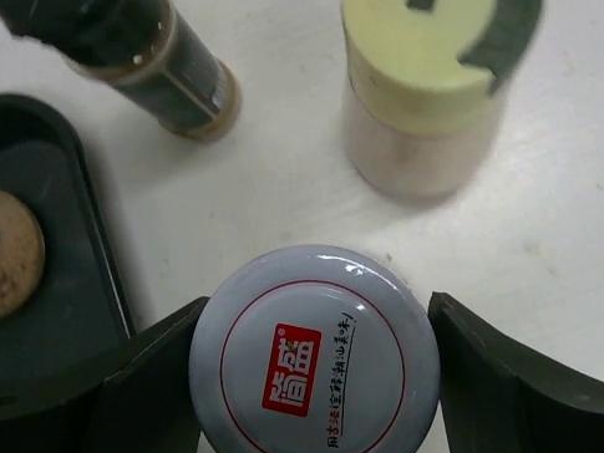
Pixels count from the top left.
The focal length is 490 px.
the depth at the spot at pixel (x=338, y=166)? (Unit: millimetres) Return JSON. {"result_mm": 222}
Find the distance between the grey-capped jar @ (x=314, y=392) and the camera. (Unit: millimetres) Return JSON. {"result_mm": 114}
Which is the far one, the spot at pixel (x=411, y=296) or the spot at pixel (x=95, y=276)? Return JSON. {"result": "spot at pixel (x=95, y=276)"}
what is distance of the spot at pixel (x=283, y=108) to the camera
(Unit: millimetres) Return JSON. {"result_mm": 230}
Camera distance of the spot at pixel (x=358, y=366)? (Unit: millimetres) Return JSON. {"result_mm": 113}
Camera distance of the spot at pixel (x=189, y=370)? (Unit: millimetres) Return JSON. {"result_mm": 116}
